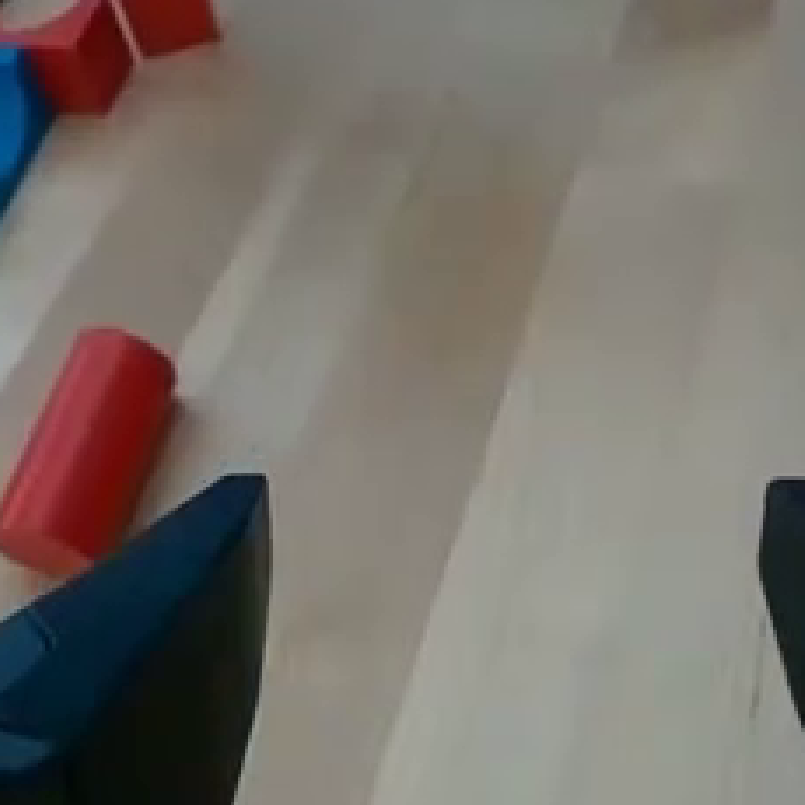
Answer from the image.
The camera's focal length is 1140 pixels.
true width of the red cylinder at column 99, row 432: 3 centimetres.
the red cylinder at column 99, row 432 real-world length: 6 centimetres.
